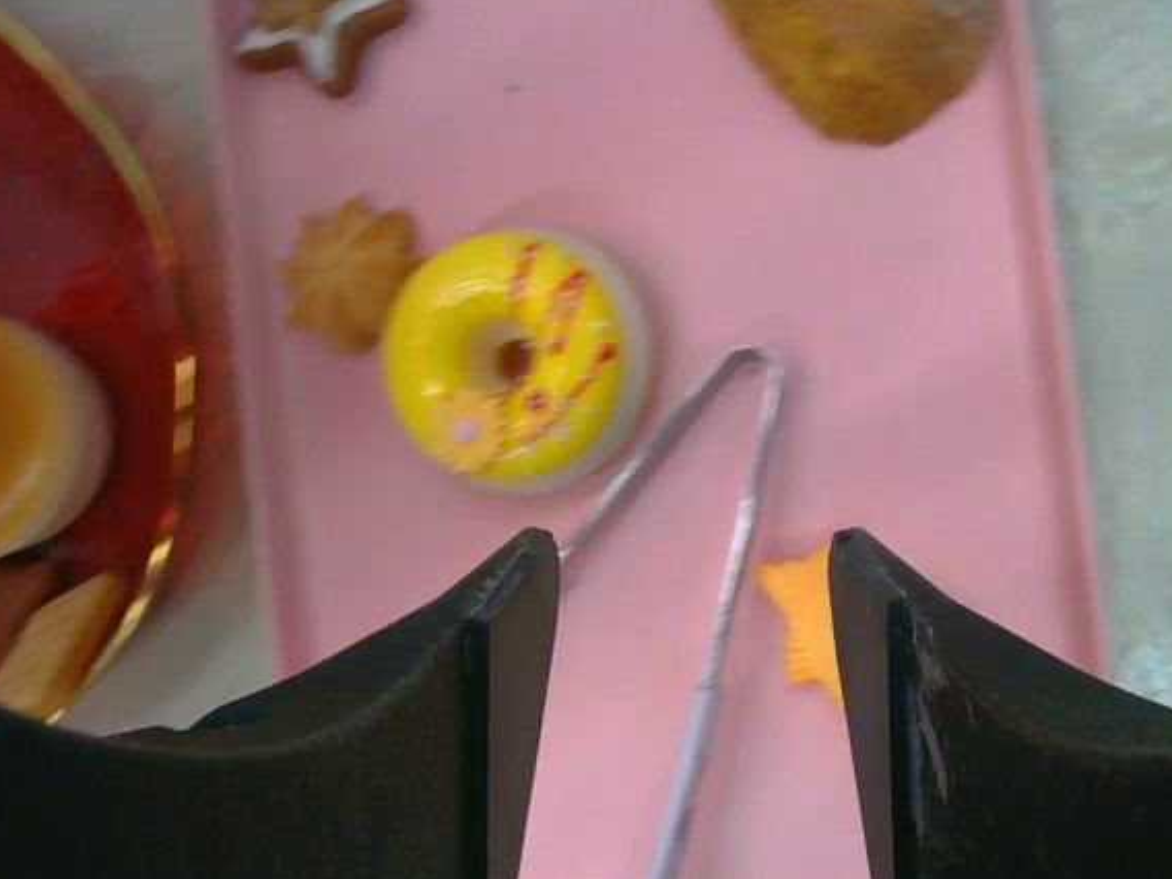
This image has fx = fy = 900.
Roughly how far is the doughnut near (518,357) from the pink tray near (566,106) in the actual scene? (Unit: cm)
Roughly 7.6 cm
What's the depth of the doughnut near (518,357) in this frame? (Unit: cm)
Roughly 22.6 cm
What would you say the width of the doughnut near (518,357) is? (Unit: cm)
Roughly 6.7 cm
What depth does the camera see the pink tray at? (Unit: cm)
Roughly 24.7 cm
